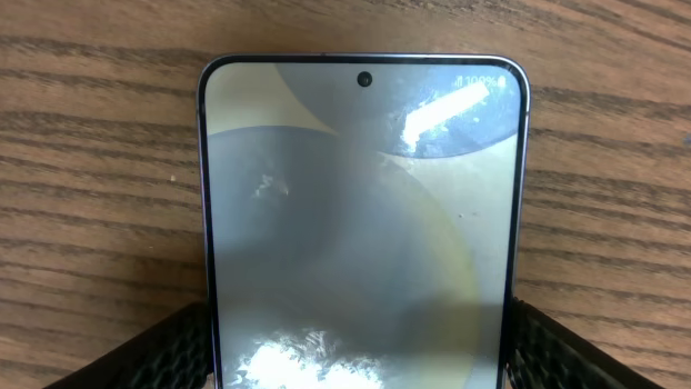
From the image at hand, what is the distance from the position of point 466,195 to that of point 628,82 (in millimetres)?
52

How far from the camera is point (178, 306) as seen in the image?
0.318 ft

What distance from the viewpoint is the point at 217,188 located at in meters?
0.086

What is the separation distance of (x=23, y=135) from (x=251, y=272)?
65 mm

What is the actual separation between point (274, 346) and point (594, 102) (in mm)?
103

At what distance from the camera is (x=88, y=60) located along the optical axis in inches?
3.40

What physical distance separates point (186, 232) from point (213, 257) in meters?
0.011

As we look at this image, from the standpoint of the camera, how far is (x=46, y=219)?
0.092 meters

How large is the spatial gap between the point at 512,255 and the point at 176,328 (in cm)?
8.1

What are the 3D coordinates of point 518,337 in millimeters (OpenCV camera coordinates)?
(42, 35, 87)

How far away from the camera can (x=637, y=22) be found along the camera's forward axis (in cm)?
8.9

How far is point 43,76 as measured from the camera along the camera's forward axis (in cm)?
8.7

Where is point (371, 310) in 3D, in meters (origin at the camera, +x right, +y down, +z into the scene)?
(0.007, 0.029, 0.091)

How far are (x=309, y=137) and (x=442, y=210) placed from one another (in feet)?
0.118

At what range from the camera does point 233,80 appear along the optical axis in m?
0.083

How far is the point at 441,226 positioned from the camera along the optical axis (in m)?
0.087

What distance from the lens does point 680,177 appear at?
0.312 ft

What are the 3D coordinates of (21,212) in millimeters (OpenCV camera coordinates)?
(-82, 5, 92)
